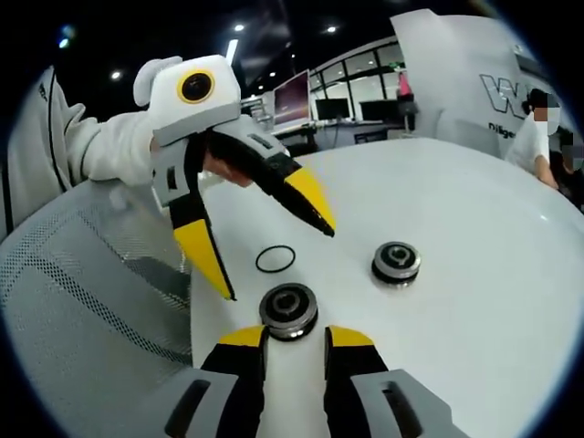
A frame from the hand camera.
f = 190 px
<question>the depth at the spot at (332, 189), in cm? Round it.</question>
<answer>approx. 34 centimeters</answer>
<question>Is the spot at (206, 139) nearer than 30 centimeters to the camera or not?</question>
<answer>yes</answer>
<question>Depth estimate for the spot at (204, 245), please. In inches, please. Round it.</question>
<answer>approx. 4 inches</answer>
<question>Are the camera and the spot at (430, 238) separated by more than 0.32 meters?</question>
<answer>no</answer>
